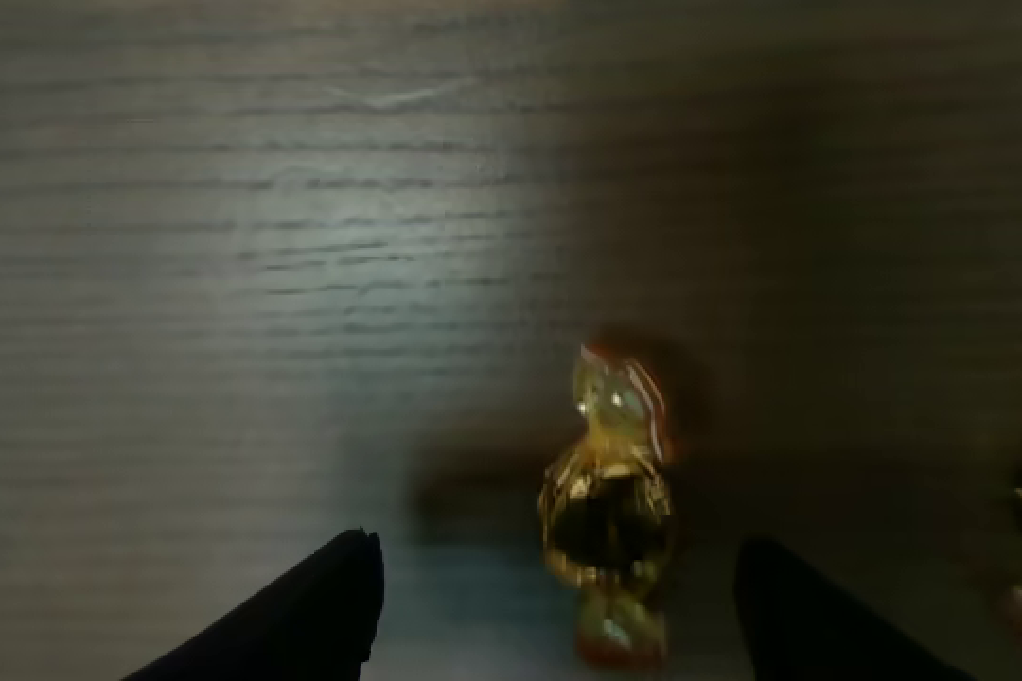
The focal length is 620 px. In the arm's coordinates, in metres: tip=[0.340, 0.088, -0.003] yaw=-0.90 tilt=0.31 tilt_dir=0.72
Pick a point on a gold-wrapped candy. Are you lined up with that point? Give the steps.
Gold-wrapped candy: pixel (610, 502)
Where the gripper would land: (568, 536)
Gap right in the picture ≈ 0.006 m
Gap up in the picture ≈ 0.006 m
Picture right, in the arm's axes = (cos(yaw), sin(yaw)) = (cos(-0.90), sin(-0.90)) = (0.622, -0.783)
Picture up, in the arm's axes = (-sin(yaw), cos(yaw)) = (0.783, 0.622)
Move = gap right × picture right + gap up × picture up = 0.006 × (0.622, -0.783) + 0.006 × (0.783, 0.622) = (0.008, -0.001) m
Target = tip + move = (0.340, 0.088) + (0.008, -0.001) = (0.348, 0.087) m
Distance to move = √(0.008² + (-0.001)²) = 0.008 m
Lined up (within 0.02 m)? 0.008 < 0.02, so yes
